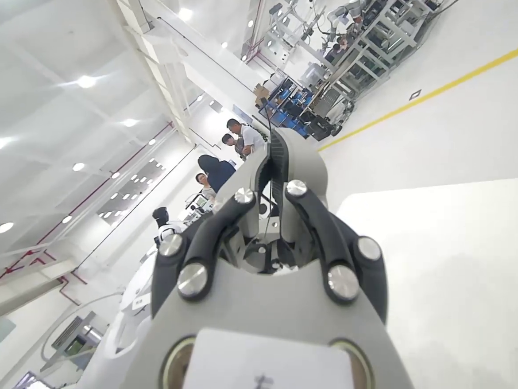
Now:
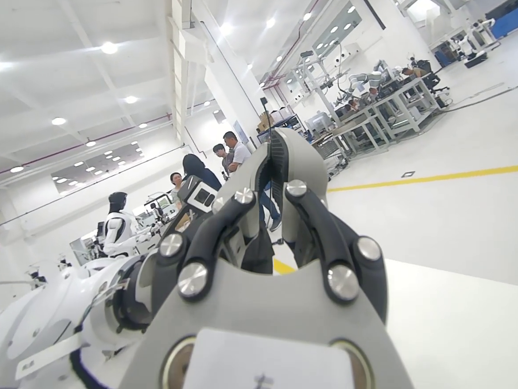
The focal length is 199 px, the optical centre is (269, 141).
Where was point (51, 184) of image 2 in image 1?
[100, 221]
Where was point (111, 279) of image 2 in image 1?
hidden
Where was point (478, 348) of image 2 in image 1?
[486, 239]
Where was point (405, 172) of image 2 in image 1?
[411, 94]
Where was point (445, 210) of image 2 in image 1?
[458, 117]
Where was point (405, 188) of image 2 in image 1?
[416, 110]
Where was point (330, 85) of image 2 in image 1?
[310, 32]
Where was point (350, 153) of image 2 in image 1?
[353, 94]
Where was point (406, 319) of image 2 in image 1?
[423, 233]
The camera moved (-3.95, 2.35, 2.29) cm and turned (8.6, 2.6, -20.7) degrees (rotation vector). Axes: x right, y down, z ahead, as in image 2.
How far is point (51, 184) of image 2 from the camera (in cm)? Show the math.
Match in image 1: (100, 221)
Lens distortion: small
With the camera's turn undone = (100, 221) rotated by (-8.6, -2.6, 20.7) degrees = (50, 186)
Disparity in y = 186 - 184 = 2 px, too small to triangulate
Depth ≈ 474.9 cm
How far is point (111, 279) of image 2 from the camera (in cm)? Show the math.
Match in image 1: hidden, so can't triangulate
Depth ≈ 18.7 cm
